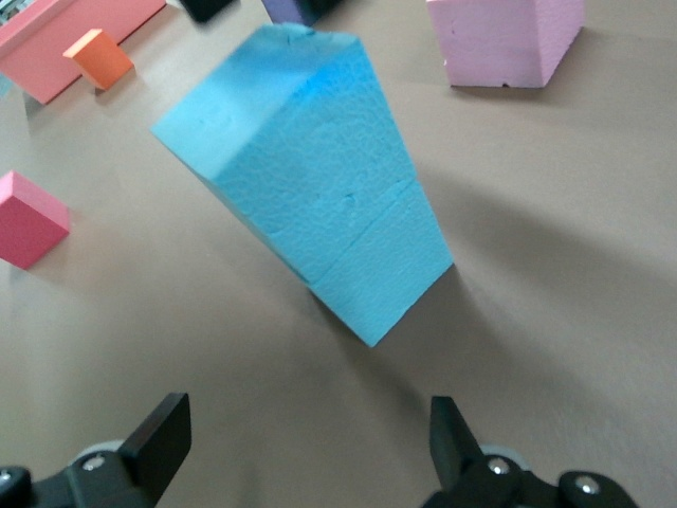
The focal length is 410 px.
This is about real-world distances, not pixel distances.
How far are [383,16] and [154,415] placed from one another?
0.395 m

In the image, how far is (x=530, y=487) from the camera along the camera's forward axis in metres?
0.100

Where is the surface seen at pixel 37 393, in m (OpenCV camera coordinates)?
(-0.218, 0.099, 0.291)

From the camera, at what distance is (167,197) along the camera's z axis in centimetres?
36.9

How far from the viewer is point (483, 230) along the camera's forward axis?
0.210 metres

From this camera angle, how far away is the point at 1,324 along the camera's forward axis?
0.370m

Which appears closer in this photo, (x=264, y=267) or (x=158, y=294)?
(x=264, y=267)

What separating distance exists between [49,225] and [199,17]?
29.5 cm

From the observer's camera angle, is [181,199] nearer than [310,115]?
No

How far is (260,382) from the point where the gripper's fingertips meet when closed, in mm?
62

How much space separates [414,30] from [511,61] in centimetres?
13.6

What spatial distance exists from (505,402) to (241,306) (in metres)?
0.158

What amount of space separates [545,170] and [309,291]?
14.4 cm

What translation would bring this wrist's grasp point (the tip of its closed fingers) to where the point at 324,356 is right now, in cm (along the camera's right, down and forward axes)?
(0.2, -0.9, 4.5)

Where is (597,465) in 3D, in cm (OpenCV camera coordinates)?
(8.8, 7.2, 13.9)

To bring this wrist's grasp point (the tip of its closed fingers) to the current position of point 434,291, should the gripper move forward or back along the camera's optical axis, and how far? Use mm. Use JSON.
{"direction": "forward", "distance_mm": 39}

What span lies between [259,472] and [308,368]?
0.170 feet

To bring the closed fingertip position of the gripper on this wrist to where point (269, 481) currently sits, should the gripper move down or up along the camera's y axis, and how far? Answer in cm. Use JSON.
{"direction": "down", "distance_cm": 4.2}

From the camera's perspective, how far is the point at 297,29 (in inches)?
5.31

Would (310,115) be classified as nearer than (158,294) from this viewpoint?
Yes

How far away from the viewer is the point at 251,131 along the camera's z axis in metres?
0.113

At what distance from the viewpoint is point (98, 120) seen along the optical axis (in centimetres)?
57.9

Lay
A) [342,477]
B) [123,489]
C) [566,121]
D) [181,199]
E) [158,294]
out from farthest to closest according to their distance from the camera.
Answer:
1. [181,199]
2. [158,294]
3. [566,121]
4. [342,477]
5. [123,489]

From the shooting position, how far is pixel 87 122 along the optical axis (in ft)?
1.949

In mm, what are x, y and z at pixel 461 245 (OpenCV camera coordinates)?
(62, -5, 211)

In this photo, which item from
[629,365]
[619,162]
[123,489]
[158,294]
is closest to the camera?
[123,489]

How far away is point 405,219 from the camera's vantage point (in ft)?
0.553
